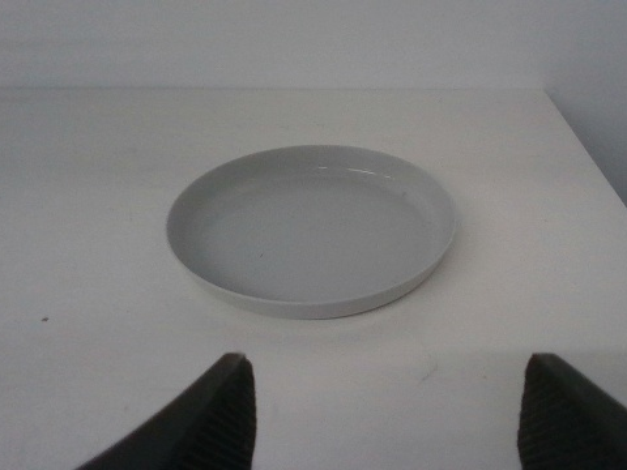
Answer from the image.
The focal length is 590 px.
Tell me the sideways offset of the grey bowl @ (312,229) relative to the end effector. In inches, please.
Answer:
Looks like 1.6 in to the left.
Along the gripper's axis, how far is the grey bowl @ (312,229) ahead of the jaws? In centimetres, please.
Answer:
28.3 cm along the approach axis.
